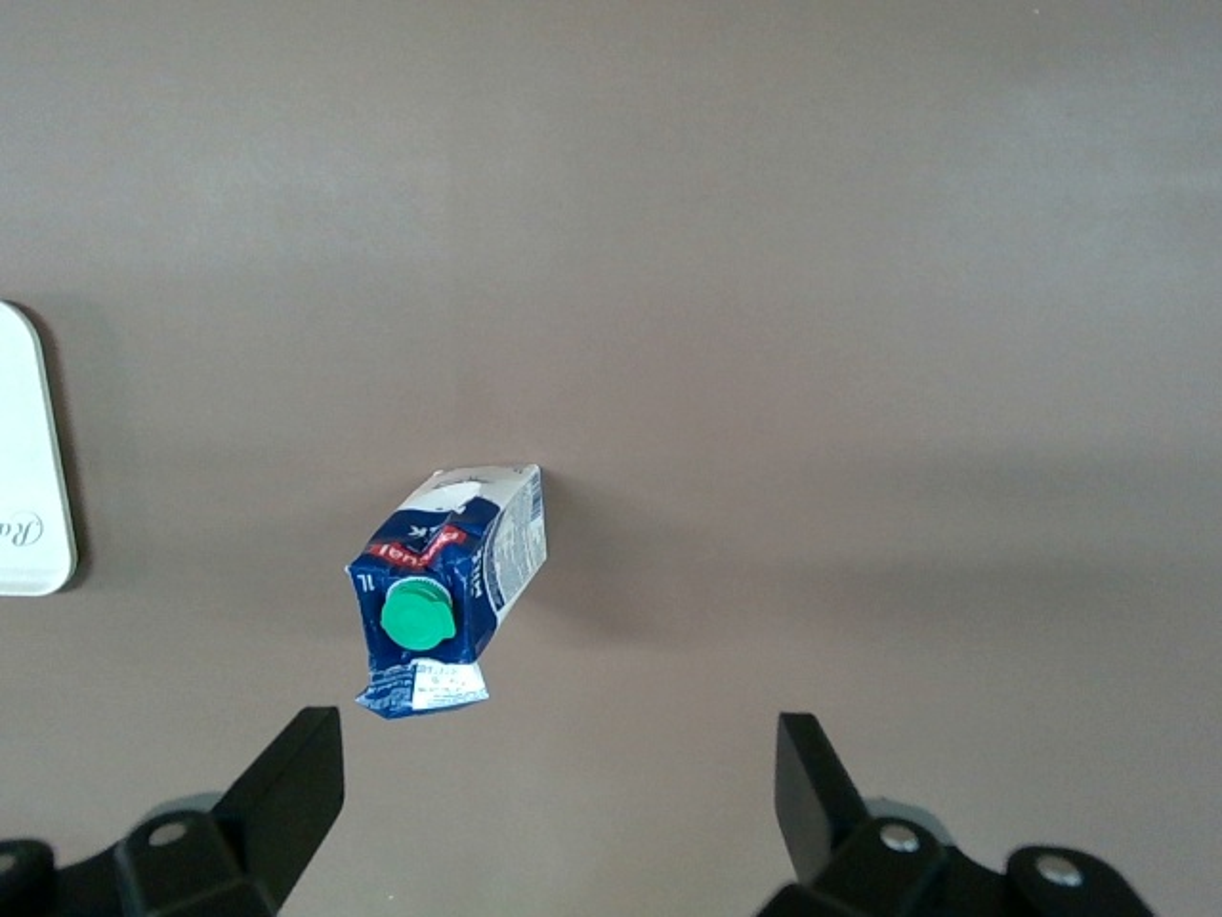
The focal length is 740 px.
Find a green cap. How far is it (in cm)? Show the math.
Pixel: (417, 612)
Endpoints: (411, 580), (422, 650)
Size in pixels = √((422 − 411)² + (650 − 580)²) = 71 px
Physical size ≈ 3.3 cm
Distance = focal length × physical size / size in pixels = 740 × 3.3 / 71 = 34.4 cm
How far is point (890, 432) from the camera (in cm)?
49.3
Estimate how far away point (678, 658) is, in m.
0.540
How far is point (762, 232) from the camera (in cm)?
47.1
